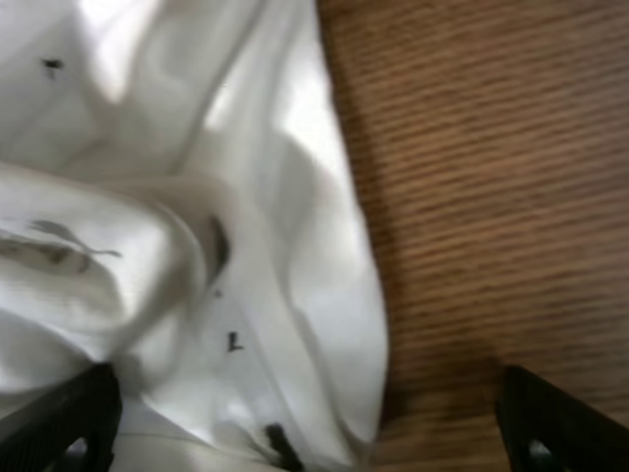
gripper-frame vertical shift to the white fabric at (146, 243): 3 cm up
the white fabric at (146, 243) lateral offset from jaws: 3 cm left
